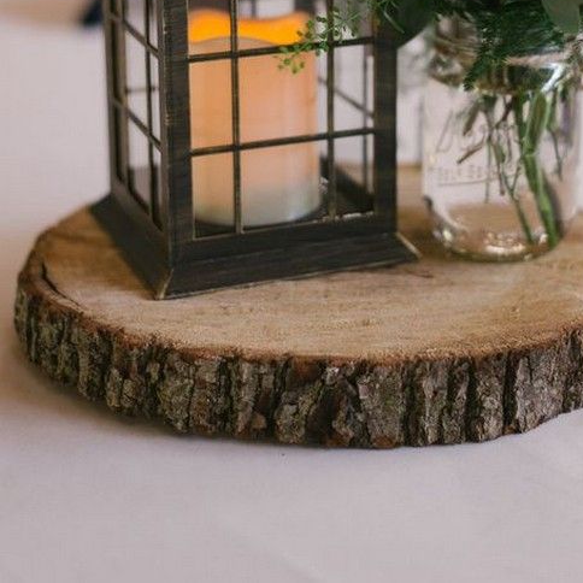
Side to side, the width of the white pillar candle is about 0.061 metres.
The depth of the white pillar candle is 0.986 metres.
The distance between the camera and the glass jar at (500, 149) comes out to 1.011 metres.
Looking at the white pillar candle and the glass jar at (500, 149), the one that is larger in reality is the glass jar.
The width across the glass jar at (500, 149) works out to 0.077 metres.
